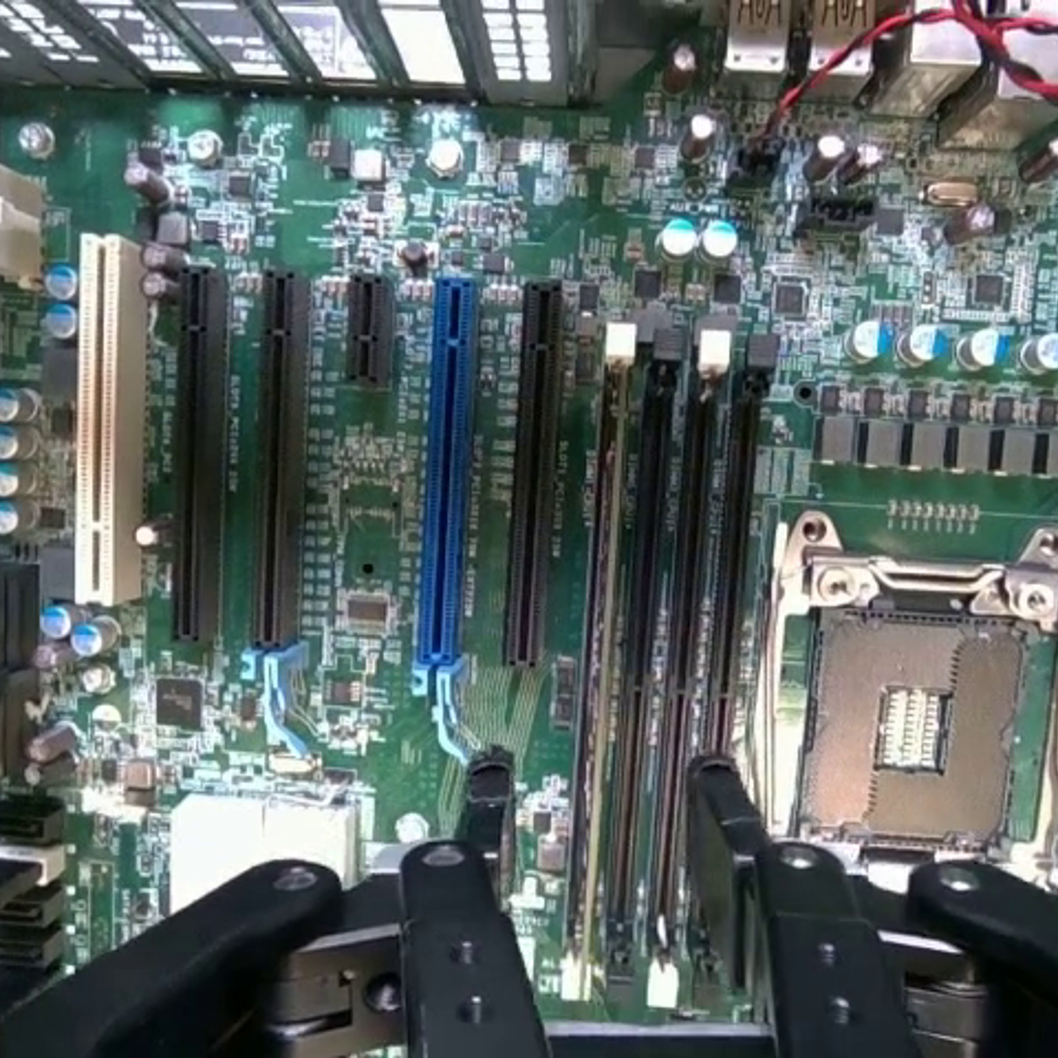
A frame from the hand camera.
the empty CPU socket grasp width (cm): 5
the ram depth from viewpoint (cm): 21
